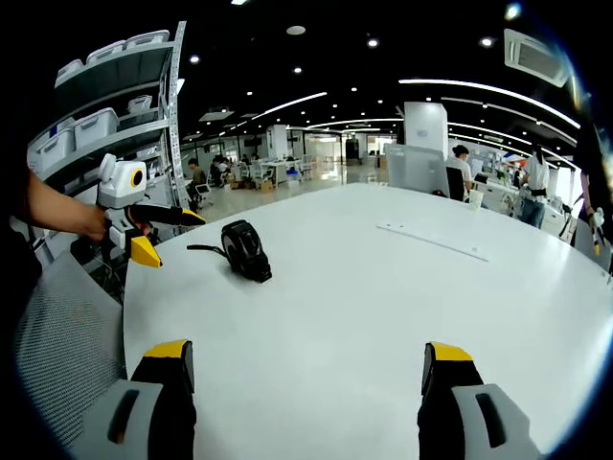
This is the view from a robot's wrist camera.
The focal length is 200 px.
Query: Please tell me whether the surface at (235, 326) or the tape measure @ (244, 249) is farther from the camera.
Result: tape measure @ (244, 249)
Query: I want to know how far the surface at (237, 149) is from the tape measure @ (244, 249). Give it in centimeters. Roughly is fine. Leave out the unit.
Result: 617
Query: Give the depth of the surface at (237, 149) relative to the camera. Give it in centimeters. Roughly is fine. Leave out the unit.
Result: 535
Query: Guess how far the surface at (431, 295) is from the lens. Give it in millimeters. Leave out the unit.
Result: 248
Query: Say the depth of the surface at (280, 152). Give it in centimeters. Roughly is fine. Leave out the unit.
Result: 539
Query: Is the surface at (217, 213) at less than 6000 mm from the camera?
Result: Yes.
